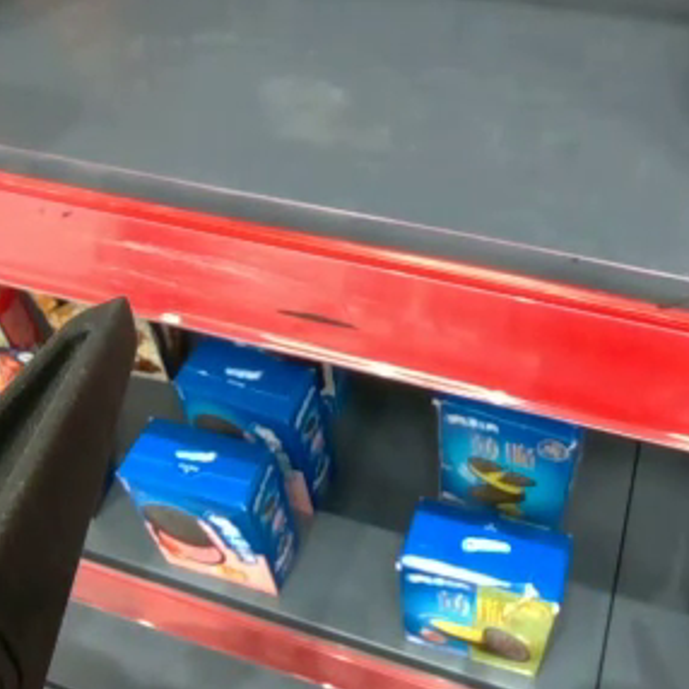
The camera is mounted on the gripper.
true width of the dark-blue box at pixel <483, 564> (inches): 4.1
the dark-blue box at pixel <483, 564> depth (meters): 0.494
